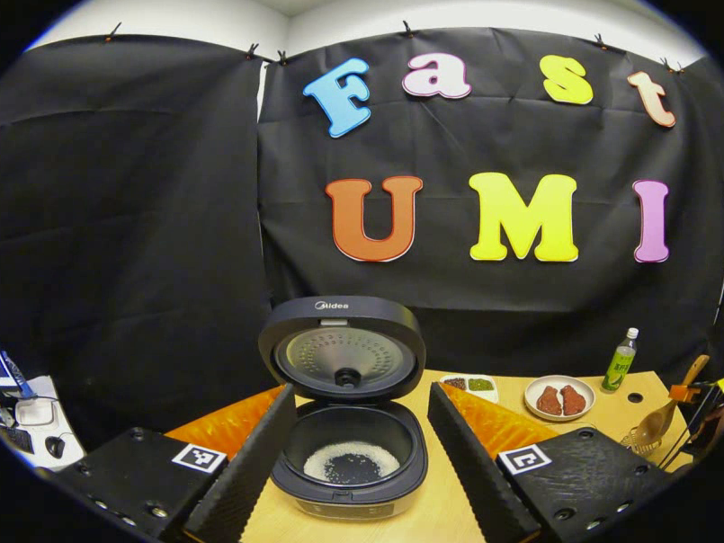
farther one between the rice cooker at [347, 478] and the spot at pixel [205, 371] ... the spot at pixel [205, 371]
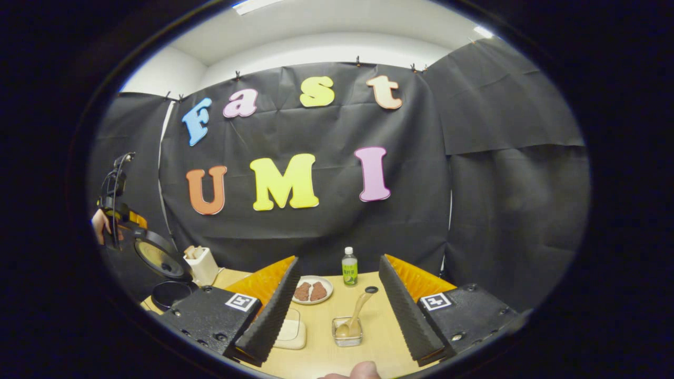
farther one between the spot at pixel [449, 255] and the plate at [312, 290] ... the spot at pixel [449, 255]
